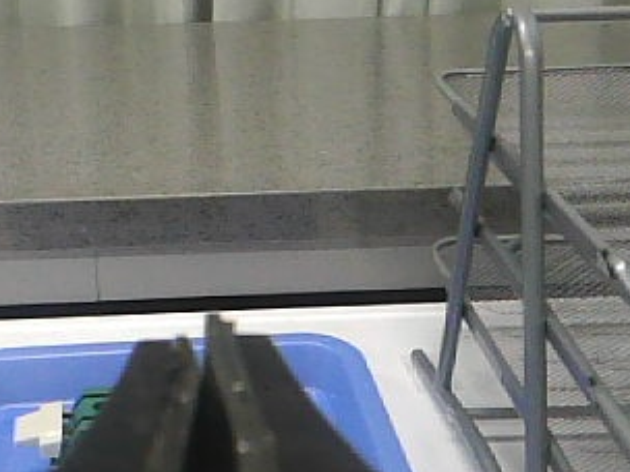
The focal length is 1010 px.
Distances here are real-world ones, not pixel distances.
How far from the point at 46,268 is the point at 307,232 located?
195mm

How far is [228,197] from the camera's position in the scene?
73.0 cm

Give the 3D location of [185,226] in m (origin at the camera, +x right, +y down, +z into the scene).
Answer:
(-0.094, -0.007, 0.736)

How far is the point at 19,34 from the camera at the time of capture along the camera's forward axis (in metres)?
1.193

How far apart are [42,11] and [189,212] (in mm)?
625

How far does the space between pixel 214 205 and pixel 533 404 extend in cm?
31.2

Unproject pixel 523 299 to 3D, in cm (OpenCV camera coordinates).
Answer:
(9.5, 2.8, 48.5)

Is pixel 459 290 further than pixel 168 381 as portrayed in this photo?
Yes

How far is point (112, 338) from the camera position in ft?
2.365

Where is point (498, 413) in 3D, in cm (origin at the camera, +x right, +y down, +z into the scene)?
(10.8, 10.5, 63.2)

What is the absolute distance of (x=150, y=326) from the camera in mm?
738

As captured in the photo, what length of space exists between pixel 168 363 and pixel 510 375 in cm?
45.9

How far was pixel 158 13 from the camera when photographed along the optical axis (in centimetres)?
125.7

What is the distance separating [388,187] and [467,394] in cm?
16.5

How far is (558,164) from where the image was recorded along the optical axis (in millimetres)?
644

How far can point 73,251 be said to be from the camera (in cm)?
73.1

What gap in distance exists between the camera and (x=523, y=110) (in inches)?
17.76

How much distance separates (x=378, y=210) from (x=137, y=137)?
0.223 meters

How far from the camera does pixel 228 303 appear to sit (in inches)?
30.57

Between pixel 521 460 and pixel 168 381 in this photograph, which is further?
pixel 521 460
